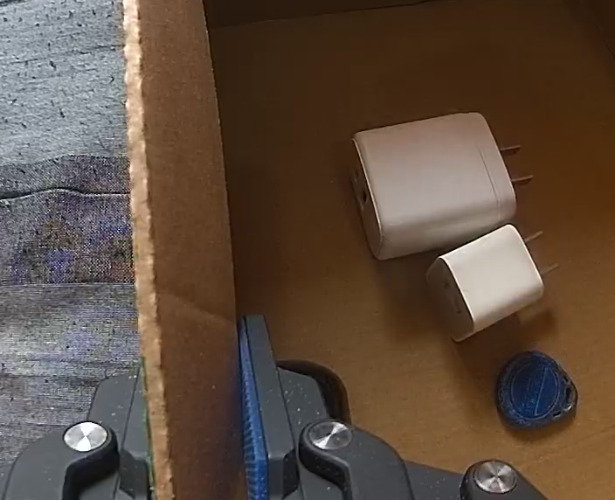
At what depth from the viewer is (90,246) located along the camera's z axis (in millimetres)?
189

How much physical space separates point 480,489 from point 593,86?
0.715 ft

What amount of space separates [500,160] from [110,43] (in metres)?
0.175

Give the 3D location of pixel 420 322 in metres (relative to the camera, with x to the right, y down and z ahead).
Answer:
(0.040, 0.026, 0.188)

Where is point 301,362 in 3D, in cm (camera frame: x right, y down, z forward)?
(-0.1, 3.5, 16.9)

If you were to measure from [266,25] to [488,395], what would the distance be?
0.178m

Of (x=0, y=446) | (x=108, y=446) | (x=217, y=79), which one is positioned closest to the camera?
(x=108, y=446)

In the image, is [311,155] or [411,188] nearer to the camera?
[411,188]

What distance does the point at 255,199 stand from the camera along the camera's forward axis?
20.0cm

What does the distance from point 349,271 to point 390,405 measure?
0.049m

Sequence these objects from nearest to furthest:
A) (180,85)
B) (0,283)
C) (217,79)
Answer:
(180,85)
(0,283)
(217,79)

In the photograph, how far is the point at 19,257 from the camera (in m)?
0.185

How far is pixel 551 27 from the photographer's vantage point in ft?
0.774

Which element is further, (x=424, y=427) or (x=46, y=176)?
(x=46, y=176)

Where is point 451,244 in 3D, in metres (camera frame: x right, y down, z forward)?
(0.049, -0.001, 0.182)

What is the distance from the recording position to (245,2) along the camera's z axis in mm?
216

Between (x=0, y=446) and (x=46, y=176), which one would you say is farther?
(x=46, y=176)

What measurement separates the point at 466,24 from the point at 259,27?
0.098 meters

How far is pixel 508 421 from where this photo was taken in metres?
0.178

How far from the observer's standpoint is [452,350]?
0.609ft

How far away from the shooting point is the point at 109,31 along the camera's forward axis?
226mm

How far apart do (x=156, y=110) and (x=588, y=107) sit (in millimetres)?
208

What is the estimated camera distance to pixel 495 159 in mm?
179
